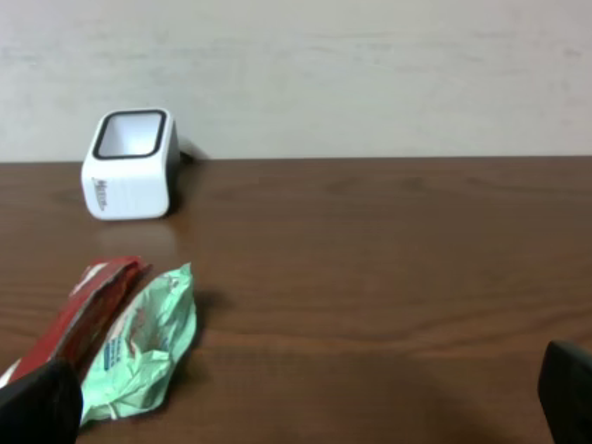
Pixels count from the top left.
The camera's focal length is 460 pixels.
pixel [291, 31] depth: 52.9 cm
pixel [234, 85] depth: 56.8 cm
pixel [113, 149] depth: 48.7 cm
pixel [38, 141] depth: 63.2 cm
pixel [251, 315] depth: 35.6 cm
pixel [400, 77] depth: 54.6 cm
